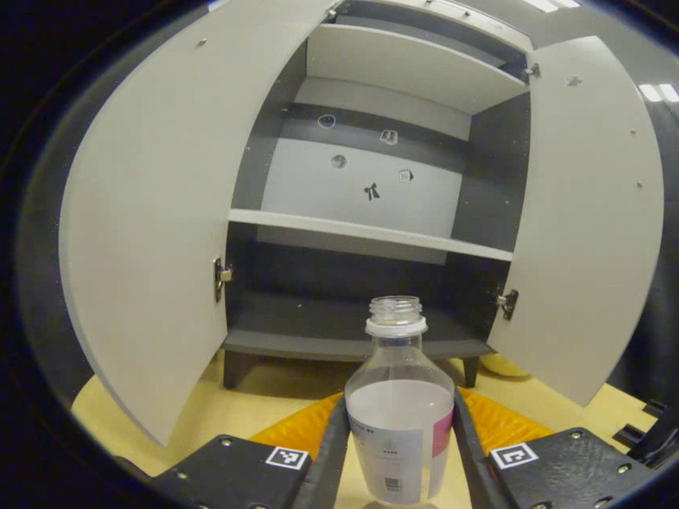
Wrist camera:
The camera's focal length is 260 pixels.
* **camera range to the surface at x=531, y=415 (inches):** 10.7
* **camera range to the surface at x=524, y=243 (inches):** 14.5
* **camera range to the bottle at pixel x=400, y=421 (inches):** 3.7
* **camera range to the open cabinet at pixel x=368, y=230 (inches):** 14.6
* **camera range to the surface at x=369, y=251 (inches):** 24.0
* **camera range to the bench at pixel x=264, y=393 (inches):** 13.8
